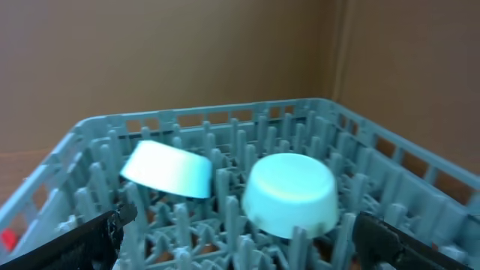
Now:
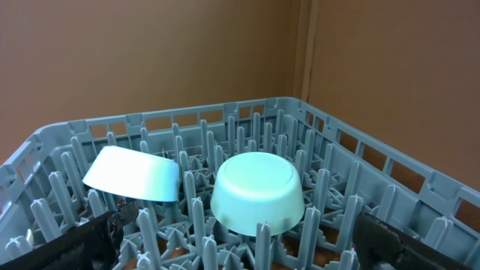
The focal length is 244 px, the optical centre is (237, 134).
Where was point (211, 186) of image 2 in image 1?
[241, 185]
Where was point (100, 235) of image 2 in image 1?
on the gripper
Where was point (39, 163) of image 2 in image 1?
[80, 153]
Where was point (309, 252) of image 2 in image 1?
[344, 259]
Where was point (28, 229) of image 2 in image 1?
[71, 215]
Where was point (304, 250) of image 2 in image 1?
[339, 256]
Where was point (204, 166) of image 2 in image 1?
[233, 164]
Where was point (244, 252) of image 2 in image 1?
[275, 253]
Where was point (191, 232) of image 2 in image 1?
[222, 230]
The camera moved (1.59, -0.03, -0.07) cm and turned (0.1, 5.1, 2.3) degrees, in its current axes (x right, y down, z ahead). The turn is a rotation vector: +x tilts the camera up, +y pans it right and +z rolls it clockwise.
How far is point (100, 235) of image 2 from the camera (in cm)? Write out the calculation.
In image 1: it moves with the camera, so can't triangulate
Depth by eye ≈ 8.0 cm
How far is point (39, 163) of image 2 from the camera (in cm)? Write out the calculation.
In image 1: (80, 153)
Lens distortion: small
With the camera's turn undone = (80, 153) rotated by (-0.1, -5.1, -2.3) degrees = (48, 162)
Shift in x = 48 − 39 = 9 px, too small to triangulate
Depth by eye ≈ 36.7 cm
